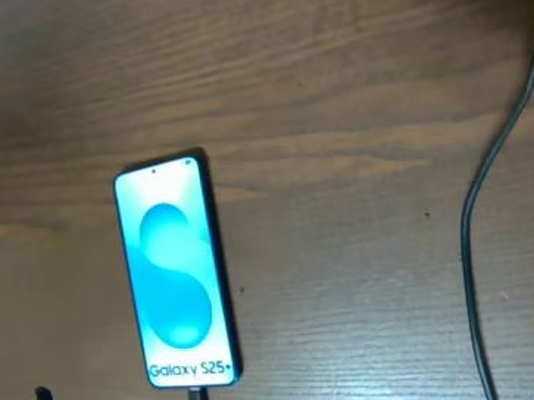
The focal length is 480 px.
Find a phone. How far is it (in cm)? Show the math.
Pixel: (165, 203)
Edge pixels: (158, 159), (195, 385)
Apparent size = sqrt((195 - 158)^2 + (385 - 159)^2) = 229 px
True size: about 15.8 cm
Depth = focal length * true size / apparent size = 480 * 15.8 / 229 = 33.1 cm
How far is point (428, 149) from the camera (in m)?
0.273
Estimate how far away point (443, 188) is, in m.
0.272
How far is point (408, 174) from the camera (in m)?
0.278
